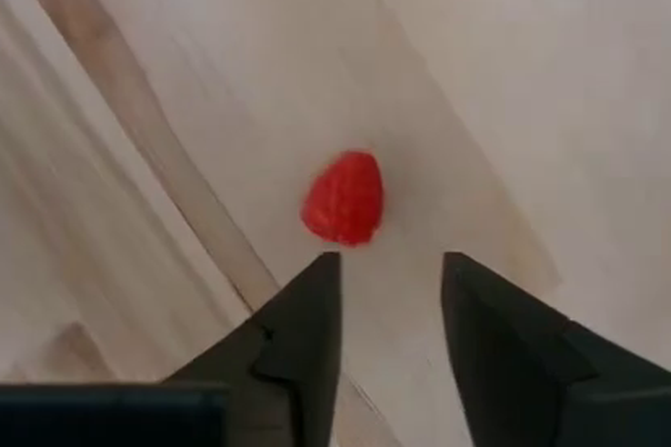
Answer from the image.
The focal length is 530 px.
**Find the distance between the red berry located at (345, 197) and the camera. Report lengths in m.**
The red berry located at (345, 197) sits about 0.152 meters away.

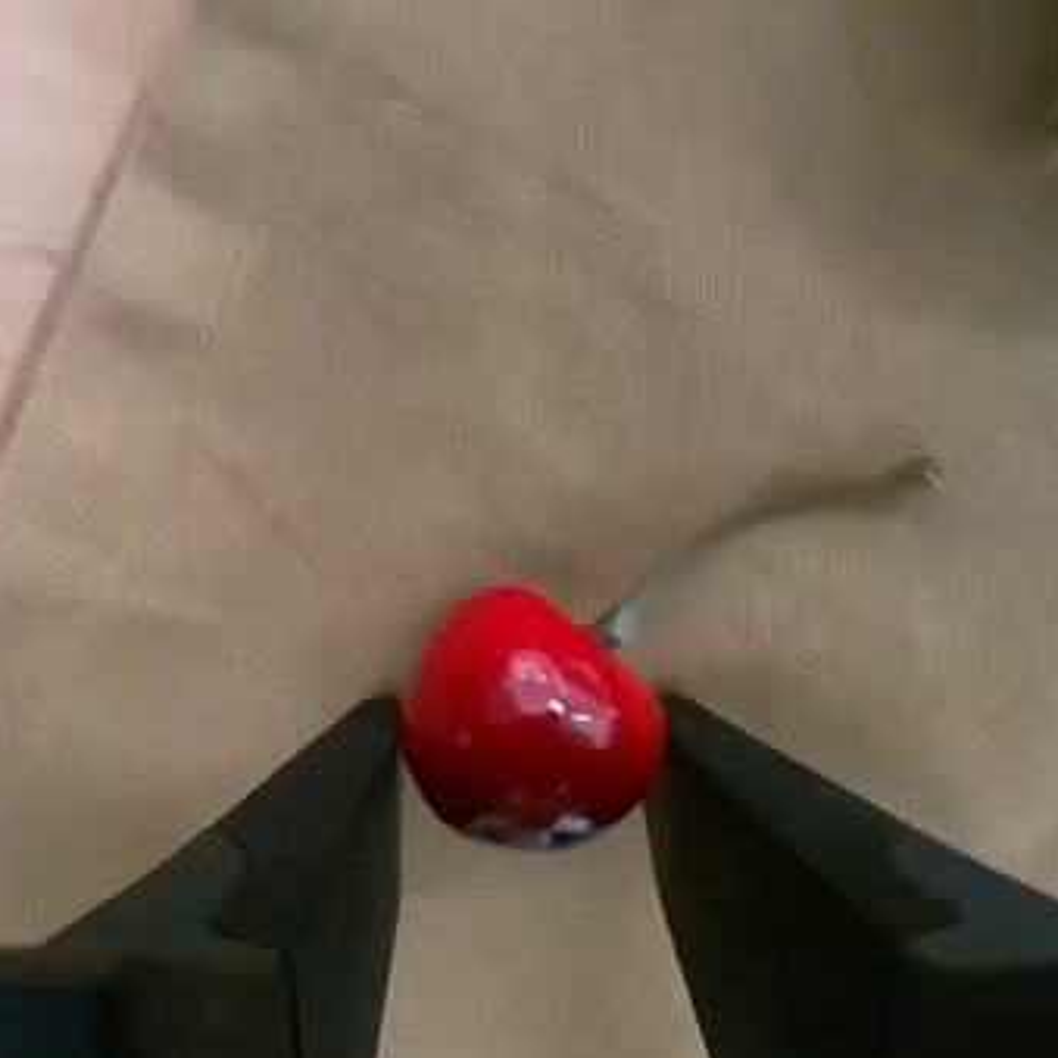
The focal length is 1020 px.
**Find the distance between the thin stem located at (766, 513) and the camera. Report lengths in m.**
The thin stem located at (766, 513) sits about 0.097 meters away.

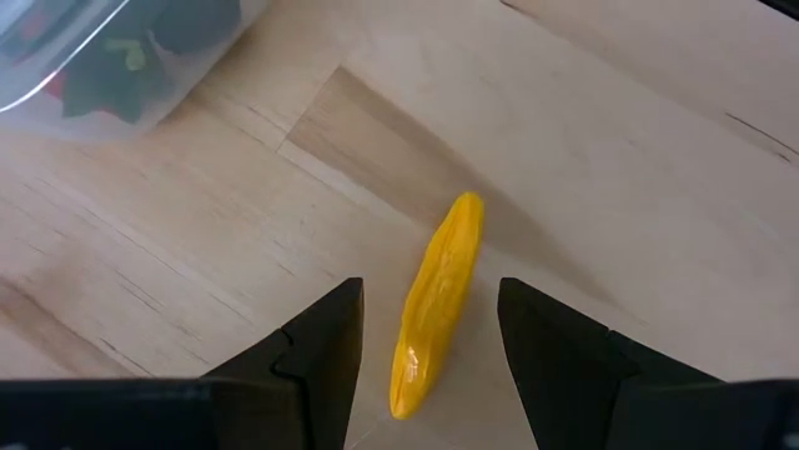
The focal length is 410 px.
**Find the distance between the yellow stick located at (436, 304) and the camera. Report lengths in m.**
The yellow stick located at (436, 304) sits about 0.112 meters away.

